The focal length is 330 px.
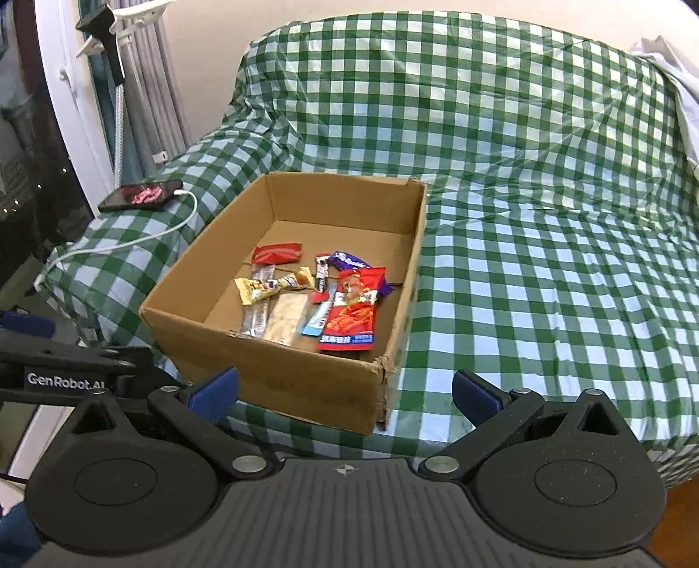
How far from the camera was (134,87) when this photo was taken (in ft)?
2.047

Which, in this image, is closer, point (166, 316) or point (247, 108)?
point (166, 316)

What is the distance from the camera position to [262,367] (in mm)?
297

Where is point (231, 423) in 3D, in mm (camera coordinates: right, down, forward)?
(-152, 174, 392)

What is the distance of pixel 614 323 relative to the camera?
0.380 metres

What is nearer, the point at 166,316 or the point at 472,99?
the point at 166,316

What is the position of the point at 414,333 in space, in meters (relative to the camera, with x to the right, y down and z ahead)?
(0.090, 0.053, 0.422)

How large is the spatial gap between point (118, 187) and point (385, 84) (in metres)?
0.748

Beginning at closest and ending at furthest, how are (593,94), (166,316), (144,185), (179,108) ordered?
(166,316) → (144,185) → (593,94) → (179,108)

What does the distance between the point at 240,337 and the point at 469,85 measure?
71.3 cm

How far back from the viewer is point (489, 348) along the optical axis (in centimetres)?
38.5

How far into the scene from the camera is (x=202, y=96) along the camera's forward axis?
91.5 centimetres

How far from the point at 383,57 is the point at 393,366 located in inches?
27.41

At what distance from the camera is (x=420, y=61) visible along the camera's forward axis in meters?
0.600

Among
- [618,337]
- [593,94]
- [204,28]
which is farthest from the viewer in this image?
[204,28]

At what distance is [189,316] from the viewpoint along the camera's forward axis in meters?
0.394

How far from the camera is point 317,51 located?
63.5 centimetres

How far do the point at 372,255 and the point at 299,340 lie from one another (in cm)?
19.3

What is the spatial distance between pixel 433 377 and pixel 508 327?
0.136 meters

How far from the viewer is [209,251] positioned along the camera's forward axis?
42.5 cm

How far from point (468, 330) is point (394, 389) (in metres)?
0.142

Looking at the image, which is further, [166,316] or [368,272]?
[368,272]

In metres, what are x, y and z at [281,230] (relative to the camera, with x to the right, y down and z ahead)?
(-0.116, -0.111, 0.571)
